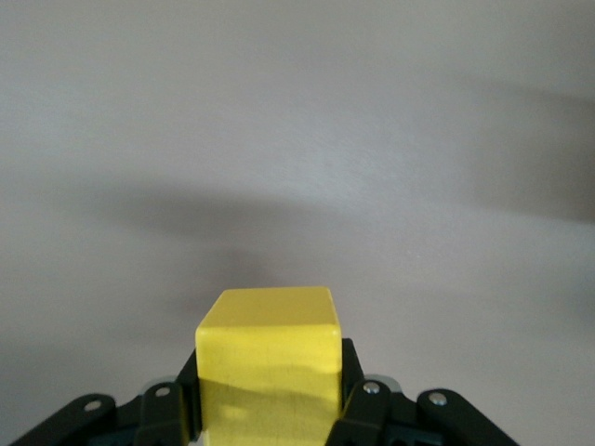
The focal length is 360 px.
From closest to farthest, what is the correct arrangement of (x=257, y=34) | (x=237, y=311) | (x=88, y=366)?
(x=237, y=311)
(x=257, y=34)
(x=88, y=366)

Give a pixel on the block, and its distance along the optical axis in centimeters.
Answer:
(268, 358), 12.6 centimeters

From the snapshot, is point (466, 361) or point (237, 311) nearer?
point (237, 311)

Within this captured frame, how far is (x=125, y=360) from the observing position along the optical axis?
0.979 ft

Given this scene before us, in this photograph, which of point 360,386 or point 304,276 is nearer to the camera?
point 360,386

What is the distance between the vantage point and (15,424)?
11.80 inches

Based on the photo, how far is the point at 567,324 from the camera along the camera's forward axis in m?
0.313

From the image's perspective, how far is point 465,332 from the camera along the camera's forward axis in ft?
1.015

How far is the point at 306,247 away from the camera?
0.971ft

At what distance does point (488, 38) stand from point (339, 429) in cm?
31.4

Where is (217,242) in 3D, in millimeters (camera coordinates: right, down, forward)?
(-67, 14, 292)

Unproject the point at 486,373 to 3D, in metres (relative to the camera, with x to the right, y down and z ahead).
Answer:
(0.165, 0.131, 0.314)

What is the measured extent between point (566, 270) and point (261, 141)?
0.926 feet

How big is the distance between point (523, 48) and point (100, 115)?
340 millimetres

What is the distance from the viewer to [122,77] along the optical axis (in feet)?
0.905

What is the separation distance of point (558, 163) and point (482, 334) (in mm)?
157

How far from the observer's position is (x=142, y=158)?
283 millimetres

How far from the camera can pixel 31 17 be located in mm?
269
